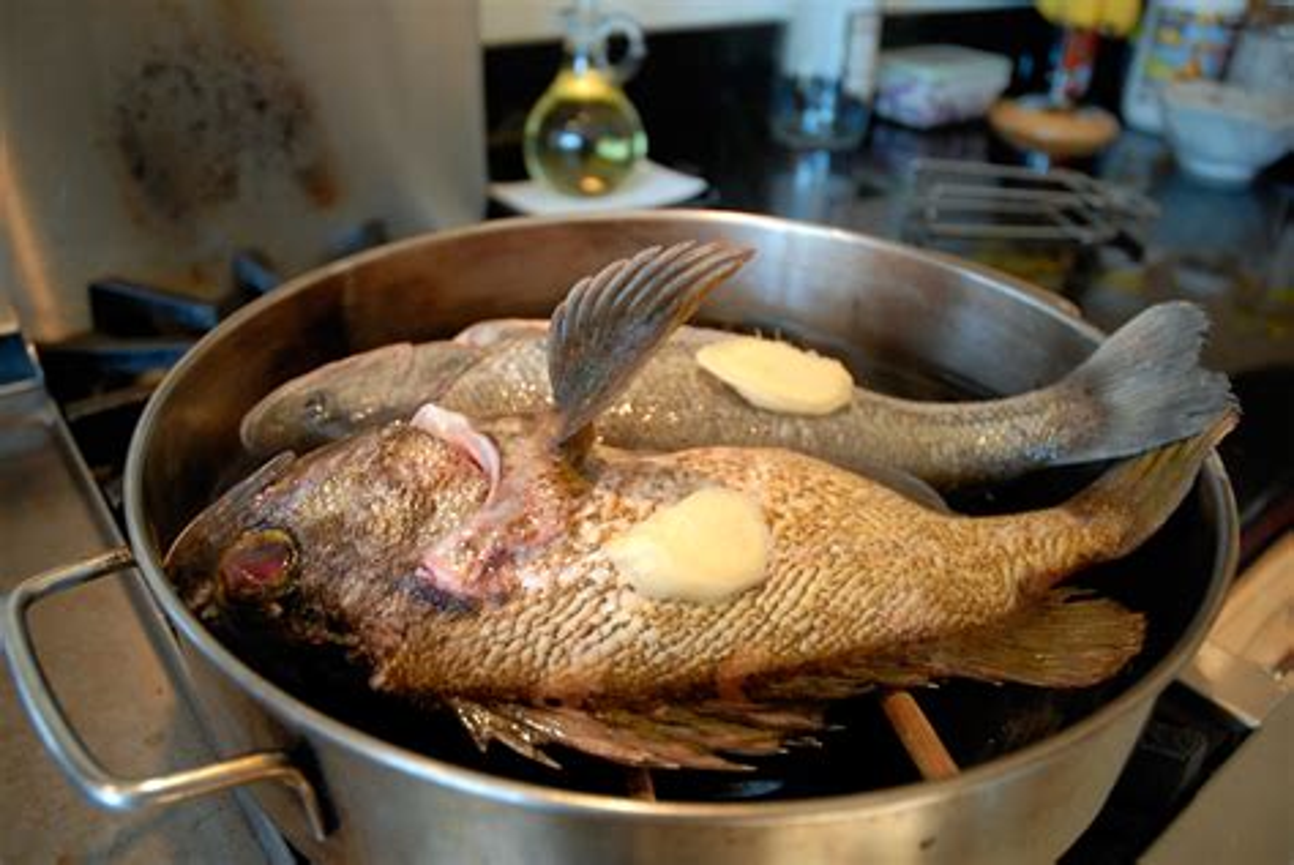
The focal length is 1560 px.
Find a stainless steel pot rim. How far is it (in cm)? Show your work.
Position in the image: (601, 800)
Edge pixels: (135, 547), (1199, 637)
Apparent size = √((1199 − 135)² + (637 − 547)²) = 1068 px
Actual size ≈ 34.0 cm
Distance from the camera = focal length × actual size ÷ apparent size = 1560 × 34.0 ÷ 1068 = 49.7 cm
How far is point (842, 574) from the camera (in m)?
0.621
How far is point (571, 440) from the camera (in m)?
0.625
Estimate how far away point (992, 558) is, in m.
0.649
